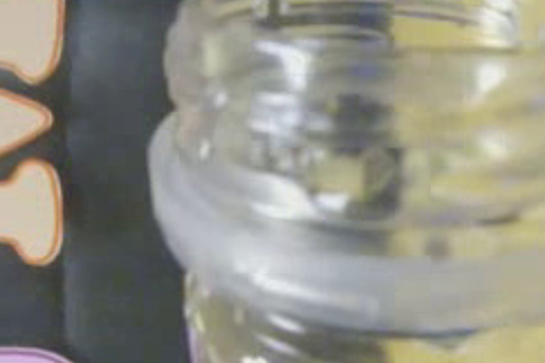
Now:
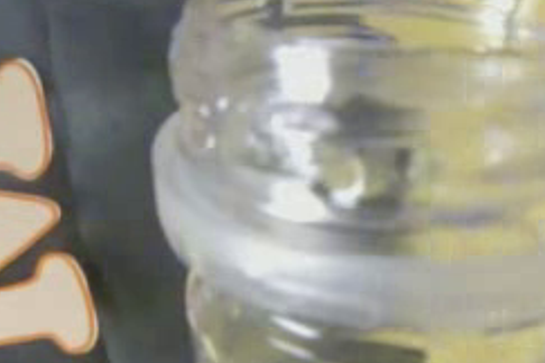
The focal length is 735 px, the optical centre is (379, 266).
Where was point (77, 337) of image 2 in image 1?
[38, 247]
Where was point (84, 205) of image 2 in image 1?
[77, 119]
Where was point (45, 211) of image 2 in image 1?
[38, 117]
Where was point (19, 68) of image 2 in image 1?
out of view
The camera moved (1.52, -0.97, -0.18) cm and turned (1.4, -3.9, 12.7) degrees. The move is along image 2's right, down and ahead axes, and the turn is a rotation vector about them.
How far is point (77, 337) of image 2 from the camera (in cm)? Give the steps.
Same point in image 1: (38, 247)
Lens distortion: too large to triangulate
Estimated depth ≈ 65.9 cm
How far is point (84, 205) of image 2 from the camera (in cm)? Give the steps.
Same point in image 1: (77, 119)
Lens distortion: too large to triangulate
Estimated depth ≈ 65.0 cm
